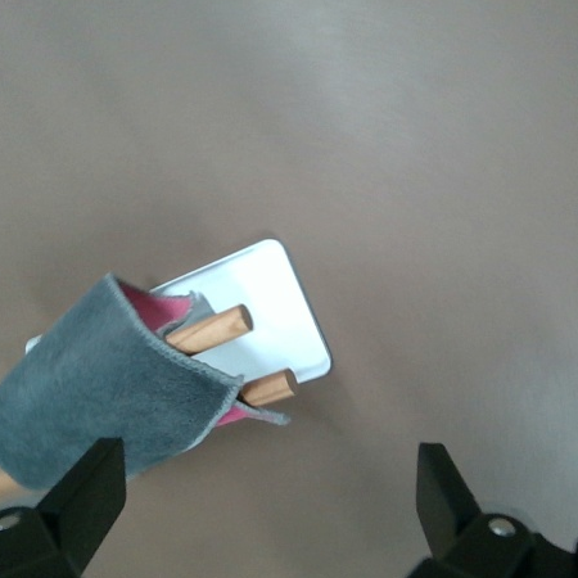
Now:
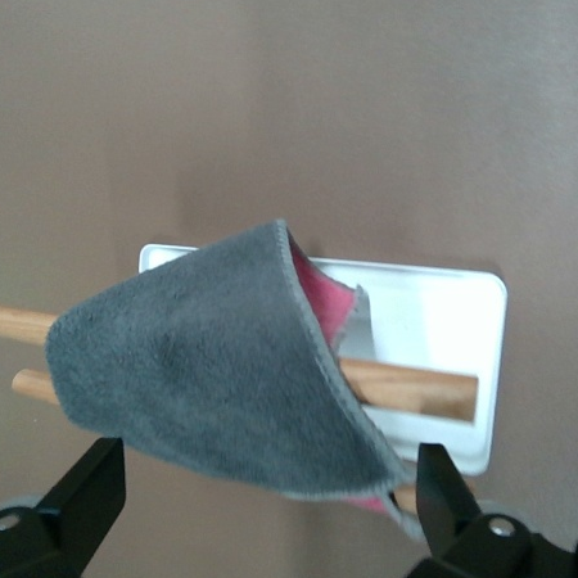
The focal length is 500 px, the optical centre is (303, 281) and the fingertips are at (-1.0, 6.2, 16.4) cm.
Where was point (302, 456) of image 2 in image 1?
[173, 405]
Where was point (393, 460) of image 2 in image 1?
[221, 376]
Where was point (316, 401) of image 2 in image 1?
[160, 366]
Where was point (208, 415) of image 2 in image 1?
[109, 417]
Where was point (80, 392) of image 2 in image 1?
[19, 457]
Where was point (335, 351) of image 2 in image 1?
[162, 333]
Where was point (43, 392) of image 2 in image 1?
out of view
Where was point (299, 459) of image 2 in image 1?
[174, 408]
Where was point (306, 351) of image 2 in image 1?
[140, 341]
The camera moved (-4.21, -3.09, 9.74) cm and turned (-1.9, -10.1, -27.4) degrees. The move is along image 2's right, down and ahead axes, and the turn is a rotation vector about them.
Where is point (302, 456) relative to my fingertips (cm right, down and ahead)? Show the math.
In image 1: (173, 405)
Lens distortion: small
With the camera's turn undone = (173, 405) rotated by (1.9, 10.1, 27.4) degrees = (225, 334)
Shift in y = 334 - 456 = -122 px
Pixels from centre = 334 - 281 = 53 px
Depth = (focal length · move down - pixels from centre · move ahead) / shift = (500 · (-3.09) - 53 · 9.74) / (-122) = (-1545 - 516.22) / (-122) = -2061.22 / (-122) = 16.9 cm
Right of the camera = (x - centre x) · depth / focal length = (302 - 303) · 16.9 / 500 = 0.0 cm
Down from the camera = (y - centre y) · depth / focal length = (456 - 281) · 16.9 / 500 = 5.9 cm
From the fingertips = (right, down, depth) - fingertips = (0.0, 5.9, 16.9) - (-1.0, 6.2, 16.4) = (1.0, -0.3, 0.5) cm
Would the fingertips close on that exact spot? maybe
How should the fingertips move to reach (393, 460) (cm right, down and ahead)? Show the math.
In image 1: (221, 376)
Lens distortion: small
With the camera's turn undone = (221, 376) rotated by (1.9, 10.1, 27.4) degrees = (277, 331)
Shift in y = 331 - 460 = -129 px
Pixels from centre = 331 - 281 = 50 px
Depth = (focal length · move down - pixels from centre · move ahead) / shift = (500 · (-3.09) - 50 · 9.74) / (-129) = (-1545 - 487) / (-129) = -2032 / (-129) = 15.8 cm
Right of the camera = (x - centre x) · depth / focal length = (393 - 303) · 15.8 / 500 = 2.8 cm
Down from the camera = (y - centre y) · depth / focal length = (460 - 281) · 15.8 / 500 = 5.7 cm
From the fingertips = (right, down, depth) - fingertips = (2.8, 5.7, 15.8) - (-1.0, 6.2, 16.4) = (3.8, -0.5, -0.6) cm
Would the fingertips close on that exact spot? maybe
